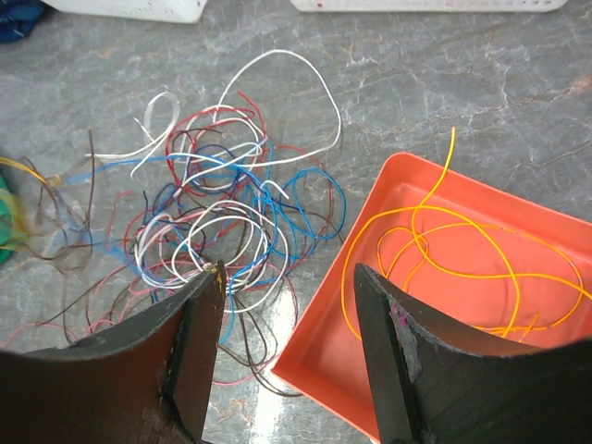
Prompt: Compute the depth of the tray at (337, 366) in camera coordinates. Roughly is fine. Write numbers in words.
Response: Three hundred eleven millimetres.

Prompt: Give me the depth of point (425, 84). Roughly is fine. Write numbers in words.
Response: Three hundred sixty-one millimetres.

Prompt: Between point (43, 283) and point (546, 13), which is further from where the shot was taken?
Response: Point (43, 283).

Prompt: which of point (118, 57) and point (276, 229) does the camera see from farther away
Response: Point (118, 57).

Prompt: Distance, point (118, 57) to point (237, 413)? Roughly is fine. Write numbers in words.
Response: Four hundred eighty-five millimetres.

